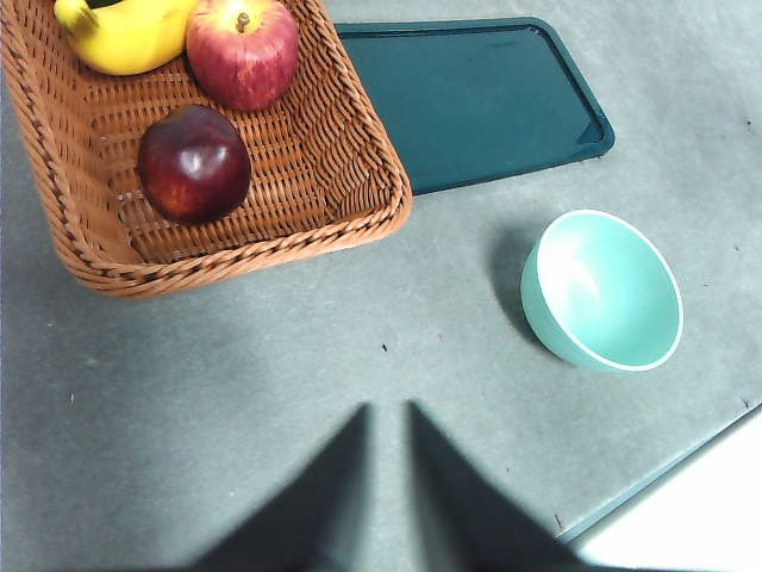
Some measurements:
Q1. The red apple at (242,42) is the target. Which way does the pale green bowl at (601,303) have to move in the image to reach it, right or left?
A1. left

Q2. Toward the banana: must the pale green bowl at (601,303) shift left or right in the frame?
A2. left

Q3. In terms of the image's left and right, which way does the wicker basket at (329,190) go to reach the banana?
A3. left

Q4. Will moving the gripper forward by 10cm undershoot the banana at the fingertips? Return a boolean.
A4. true

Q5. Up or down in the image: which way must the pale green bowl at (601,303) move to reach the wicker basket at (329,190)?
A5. up

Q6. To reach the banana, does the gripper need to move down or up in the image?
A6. up

